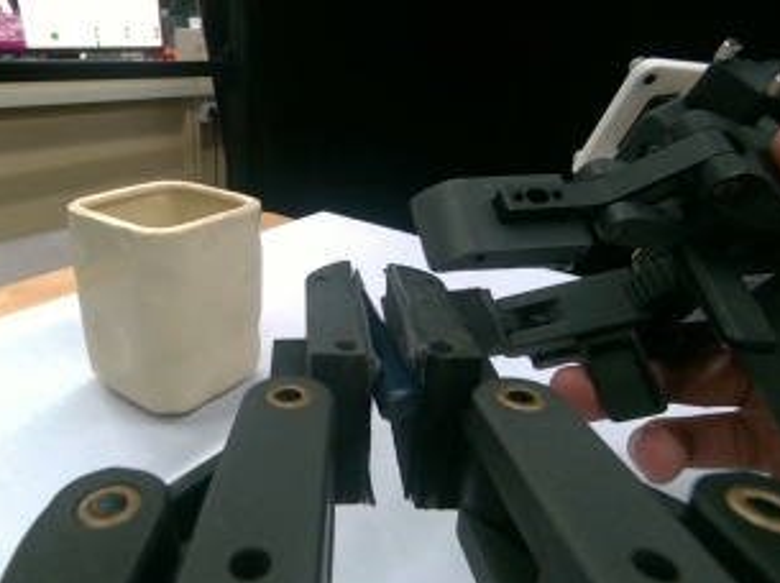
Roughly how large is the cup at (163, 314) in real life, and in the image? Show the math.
Real size ≈ 13.6 cm
Opposite edges: (163, 182), (163, 412)
Size in pixels = 412 − 182 = 230 px
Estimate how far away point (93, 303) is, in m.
0.292
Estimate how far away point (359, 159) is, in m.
1.265
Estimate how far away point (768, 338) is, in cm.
13.0
